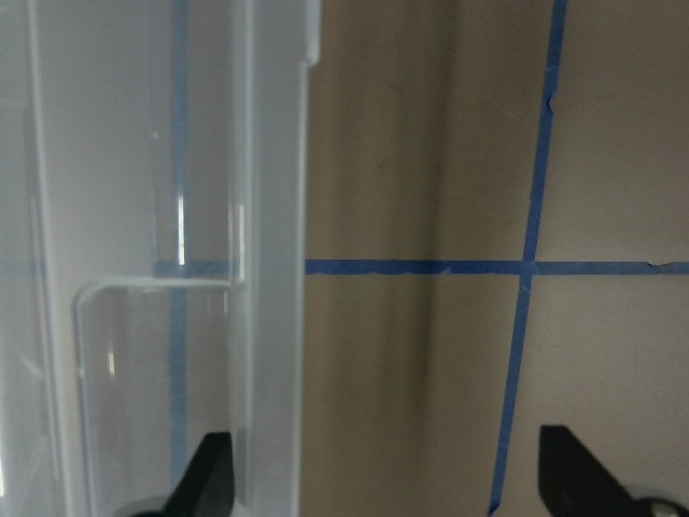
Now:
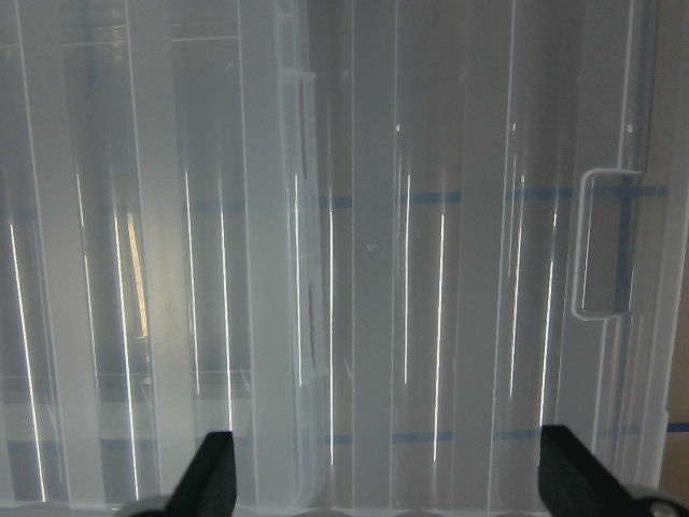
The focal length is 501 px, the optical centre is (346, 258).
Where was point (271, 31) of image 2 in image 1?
out of view
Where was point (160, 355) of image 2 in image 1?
out of view
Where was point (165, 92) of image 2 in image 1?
out of view
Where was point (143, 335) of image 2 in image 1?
out of view
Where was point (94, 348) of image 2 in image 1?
out of view
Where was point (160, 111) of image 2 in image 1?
out of view
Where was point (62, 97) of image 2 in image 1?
out of view
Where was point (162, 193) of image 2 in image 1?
out of view
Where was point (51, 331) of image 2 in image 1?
out of view
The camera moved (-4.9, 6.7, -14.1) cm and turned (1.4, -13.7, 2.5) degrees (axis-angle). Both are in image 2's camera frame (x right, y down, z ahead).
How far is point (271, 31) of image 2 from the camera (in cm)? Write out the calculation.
In image 1: out of view, so can't triangulate
Depth by eye ~ 27.6 cm
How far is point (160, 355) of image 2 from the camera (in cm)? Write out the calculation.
In image 1: out of view, so can't triangulate
Depth by eye ~ 30.7 cm
